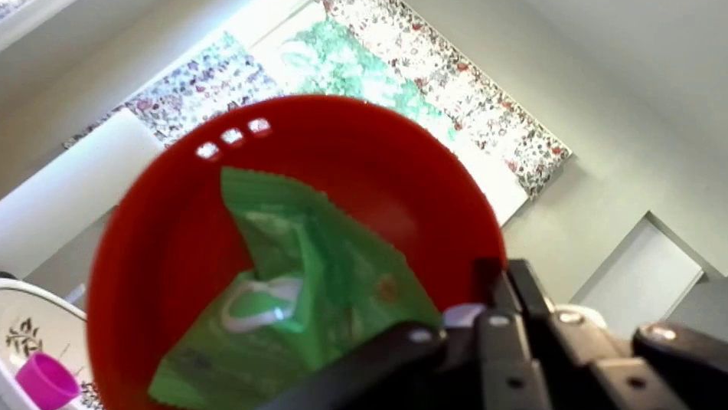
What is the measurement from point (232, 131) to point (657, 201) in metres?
2.269

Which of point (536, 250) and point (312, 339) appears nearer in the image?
point (312, 339)

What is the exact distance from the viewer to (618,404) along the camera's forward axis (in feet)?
0.286

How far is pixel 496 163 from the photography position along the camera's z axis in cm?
215.9

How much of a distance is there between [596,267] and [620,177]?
378mm

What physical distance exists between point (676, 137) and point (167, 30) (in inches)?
81.15

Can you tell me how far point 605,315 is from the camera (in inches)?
80.40

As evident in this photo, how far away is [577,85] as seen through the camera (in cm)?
224.2

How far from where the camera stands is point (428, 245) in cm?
19.5

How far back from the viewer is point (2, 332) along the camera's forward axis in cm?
57.9

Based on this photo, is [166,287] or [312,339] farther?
[166,287]

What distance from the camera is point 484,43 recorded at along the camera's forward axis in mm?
2294

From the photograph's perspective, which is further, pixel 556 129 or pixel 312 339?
pixel 556 129

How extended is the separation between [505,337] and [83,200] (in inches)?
32.14

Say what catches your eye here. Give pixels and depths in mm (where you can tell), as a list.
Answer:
- magenta cup [47, 382]: 535 mm
- crumpled green packet [324, 274]
- round red bowl [370, 153]: 194 mm

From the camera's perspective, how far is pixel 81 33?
215.7 cm

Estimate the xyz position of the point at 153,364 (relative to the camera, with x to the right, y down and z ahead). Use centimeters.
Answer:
(-6.4, 4.9, 17.6)

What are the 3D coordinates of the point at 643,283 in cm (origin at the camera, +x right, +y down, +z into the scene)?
(107.8, 30.4, 208.7)
